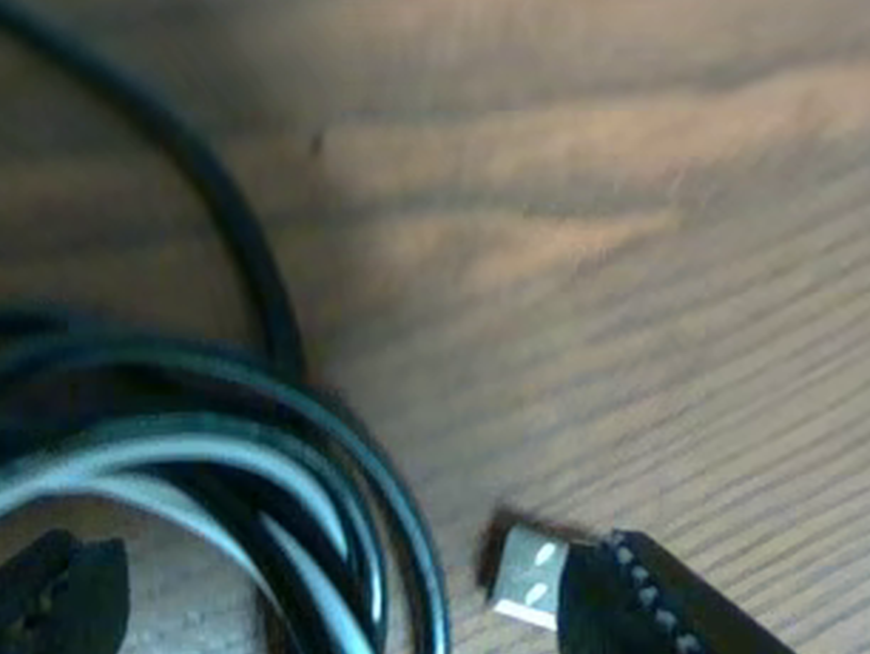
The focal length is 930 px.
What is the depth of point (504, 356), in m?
0.149
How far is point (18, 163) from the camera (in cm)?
12.8
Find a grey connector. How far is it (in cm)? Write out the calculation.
Pixel: (533, 555)
Edges: (522, 617), (536, 532)
Size in pixels = sqrt((536 - 522)^2 + (617 - 532)^2) = 86 px
Real size ≈ 1.3 cm
Depth = focal length * real size / size in pixels = 930 * 1.3 / 86 = 14.1 cm
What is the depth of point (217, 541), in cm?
12.7
